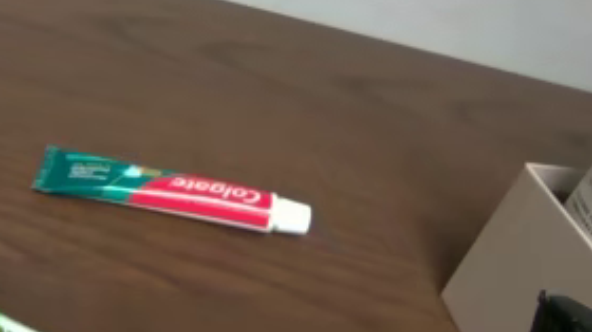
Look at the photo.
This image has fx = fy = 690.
estimated depth of the surface at (263,98):
49.6cm
the surface at (9,231)/the surface at (176,89) farther from lens:
The surface at (176,89)
Euclidean distance the surface at (176,89) to the surface at (263,98):
6.5cm
farther of the surface at (271,41) and the surface at (459,250):
The surface at (271,41)
the surface at (64,301) z distance from camera:
30.1cm
depth to the surface at (525,216):
33.4cm
